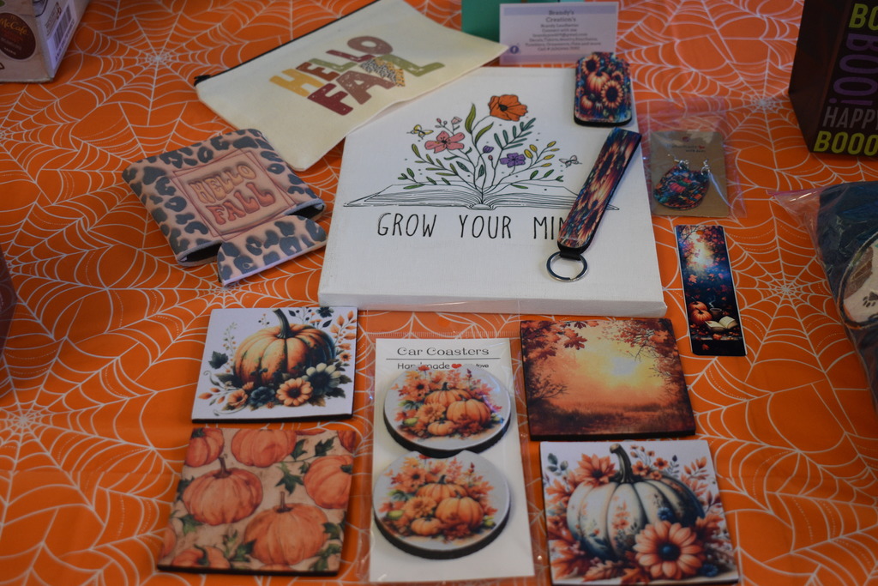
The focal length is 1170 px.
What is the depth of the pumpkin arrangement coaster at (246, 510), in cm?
61.6
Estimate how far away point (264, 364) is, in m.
0.689
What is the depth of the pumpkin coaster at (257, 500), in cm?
61.6
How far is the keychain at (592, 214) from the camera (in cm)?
77.4
